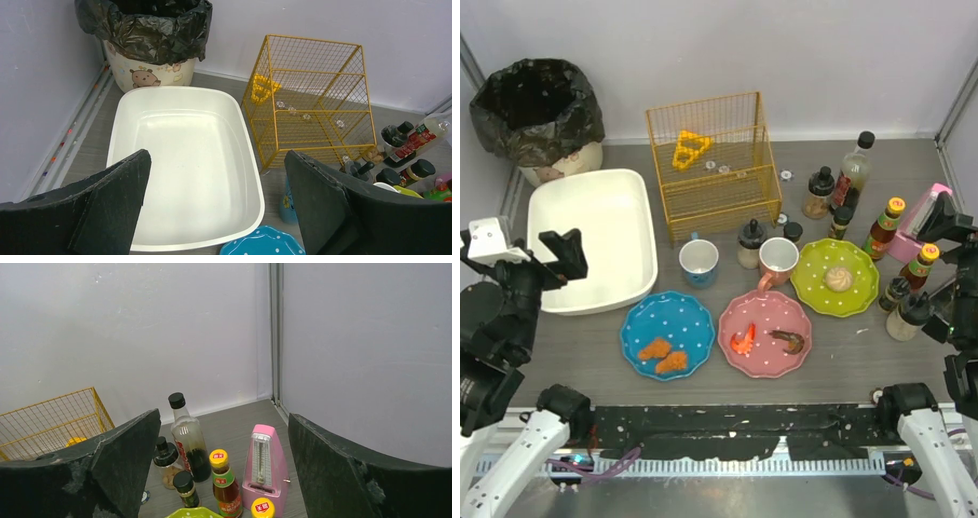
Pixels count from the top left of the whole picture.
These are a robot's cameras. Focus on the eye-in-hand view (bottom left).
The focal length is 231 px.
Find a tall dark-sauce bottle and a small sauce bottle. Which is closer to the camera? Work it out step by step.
Tall dark-sauce bottle: at (187, 443), depth ≈ 50.1 cm
Small sauce bottle: at (225, 486), depth ≈ 41.7 cm
Comparison: 41.7 < 50.1
Answer: small sauce bottle
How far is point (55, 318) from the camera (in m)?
0.58
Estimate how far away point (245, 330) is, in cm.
71.4
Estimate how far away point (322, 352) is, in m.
0.52
